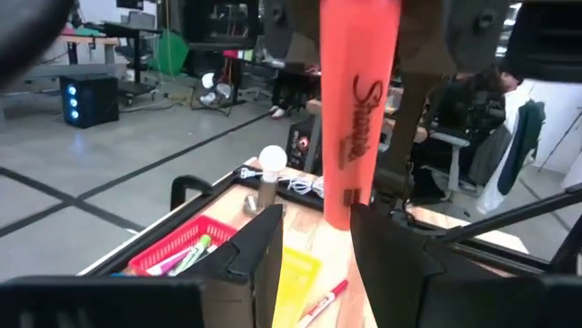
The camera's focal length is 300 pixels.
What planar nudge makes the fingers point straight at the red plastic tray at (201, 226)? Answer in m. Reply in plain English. The gripper is lined up with the red plastic tray at (201, 226) once it moves 0.170 metres to the left and 0.216 metres down.
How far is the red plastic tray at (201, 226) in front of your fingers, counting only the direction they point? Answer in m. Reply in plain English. Along the tool axis, the red plastic tray at (201, 226) sits beyond the tool tip by 0.348 metres.
